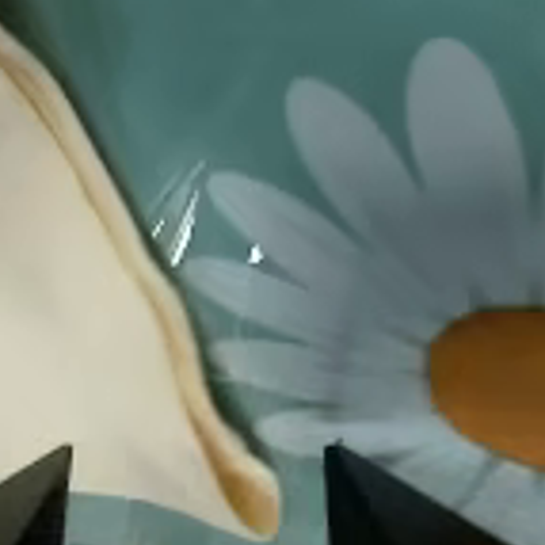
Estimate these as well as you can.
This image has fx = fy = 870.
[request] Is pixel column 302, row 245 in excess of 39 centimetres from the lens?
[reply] No
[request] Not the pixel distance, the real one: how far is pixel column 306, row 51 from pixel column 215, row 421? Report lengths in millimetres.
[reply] Approximately 104 millimetres.
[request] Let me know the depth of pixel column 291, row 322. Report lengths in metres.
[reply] That's 0.183 metres.
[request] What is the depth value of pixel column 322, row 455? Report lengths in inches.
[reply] 8.3 inches.
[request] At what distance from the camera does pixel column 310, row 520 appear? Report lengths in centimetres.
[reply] 23.4 centimetres or so.
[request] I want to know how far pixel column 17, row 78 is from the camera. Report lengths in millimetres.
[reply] Roughly 158 millimetres.
